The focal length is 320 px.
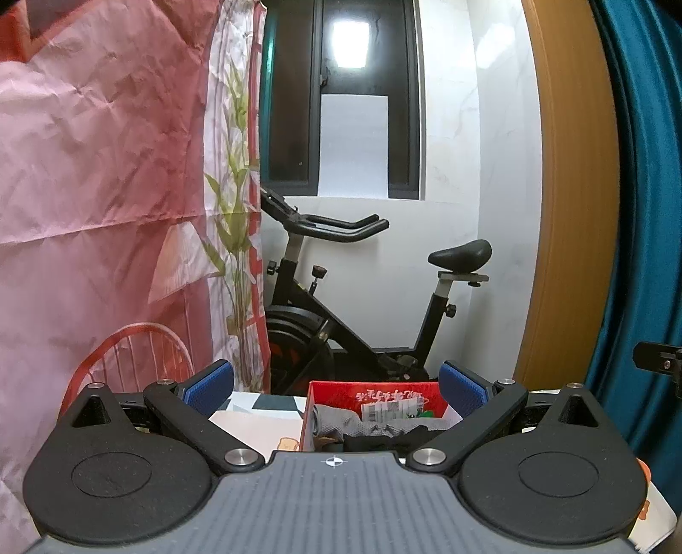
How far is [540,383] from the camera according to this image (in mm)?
884

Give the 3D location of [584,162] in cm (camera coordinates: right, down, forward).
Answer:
(75.0, -37.9, 68.3)

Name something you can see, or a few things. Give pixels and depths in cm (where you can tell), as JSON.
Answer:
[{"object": "worktop", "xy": [256, 420], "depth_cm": 66.9}, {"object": "grey cloth", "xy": [337, 422], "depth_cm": 54.0}, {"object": "dark cloth", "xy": [397, 441], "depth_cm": 52.0}, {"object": "exercise bike", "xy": [340, 328], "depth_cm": 121.2}, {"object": "dark window", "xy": [362, 82]}, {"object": "pink printed curtain", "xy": [98, 179], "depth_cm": 29.7}]

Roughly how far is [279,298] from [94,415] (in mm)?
1126

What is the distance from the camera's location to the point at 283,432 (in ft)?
2.079

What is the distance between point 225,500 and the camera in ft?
0.149

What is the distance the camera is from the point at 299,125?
144.5 cm

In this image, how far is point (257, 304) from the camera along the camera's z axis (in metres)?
1.014

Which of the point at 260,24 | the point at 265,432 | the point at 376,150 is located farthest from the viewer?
the point at 376,150

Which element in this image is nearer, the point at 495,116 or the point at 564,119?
the point at 564,119

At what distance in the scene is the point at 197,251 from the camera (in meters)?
0.601

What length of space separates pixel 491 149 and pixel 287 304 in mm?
1064

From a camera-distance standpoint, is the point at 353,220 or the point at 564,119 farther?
the point at 353,220

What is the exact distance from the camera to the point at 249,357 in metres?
0.930

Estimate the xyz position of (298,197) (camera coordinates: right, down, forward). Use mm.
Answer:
(-166, -410, 1406)

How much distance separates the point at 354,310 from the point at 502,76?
1.222 m

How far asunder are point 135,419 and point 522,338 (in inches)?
43.05

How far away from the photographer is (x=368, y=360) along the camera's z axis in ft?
4.046
